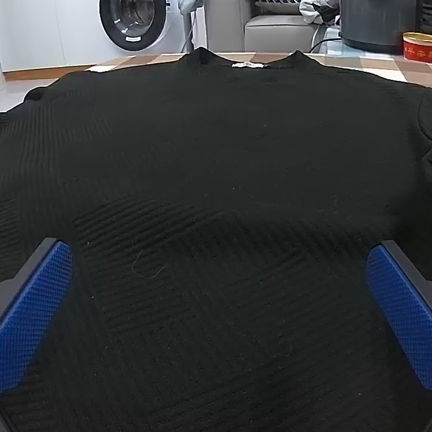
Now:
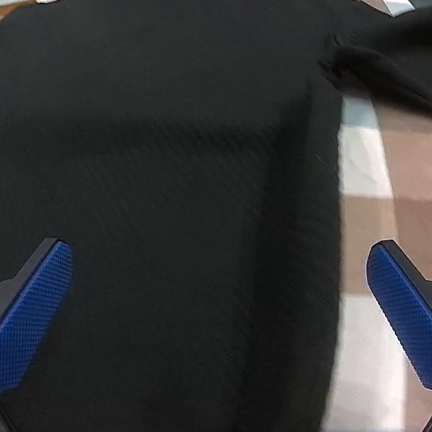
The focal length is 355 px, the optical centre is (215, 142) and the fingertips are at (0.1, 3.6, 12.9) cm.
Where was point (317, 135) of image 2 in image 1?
out of view
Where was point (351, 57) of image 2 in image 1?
out of view
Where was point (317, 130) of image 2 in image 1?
out of view
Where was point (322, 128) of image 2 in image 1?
out of view
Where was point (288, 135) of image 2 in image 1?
[404, 233]
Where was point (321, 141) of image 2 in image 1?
out of view
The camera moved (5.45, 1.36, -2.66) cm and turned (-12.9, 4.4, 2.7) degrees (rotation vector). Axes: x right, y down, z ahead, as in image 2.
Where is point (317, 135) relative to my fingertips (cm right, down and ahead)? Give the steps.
In image 1: out of view, so can't triangulate
Depth by eye: about 19.3 cm
Right of the camera: about 5.7 cm
Down from the camera: about -0.4 cm
From the fingertips = (right, down, depth) - fingertips = (5.7, -0.4, 19.3) - (0.1, 3.6, 12.9) = (5.6, -4.0, 6.4) cm
If I closed now, would that point be between the fingertips? no
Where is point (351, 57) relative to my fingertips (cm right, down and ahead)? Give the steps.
In image 1: out of view, so can't triangulate
Depth by eye: about 27.2 cm
Right of the camera: about 11.3 cm
Down from the camera: about -7.0 cm
From the fingertips = (right, down, depth) - fingertips = (11.3, -7.0, 27.2) - (0.1, 3.6, 12.9) = (11.2, -10.6, 14.3) cm
If I closed now, would that point be between the fingertips? no
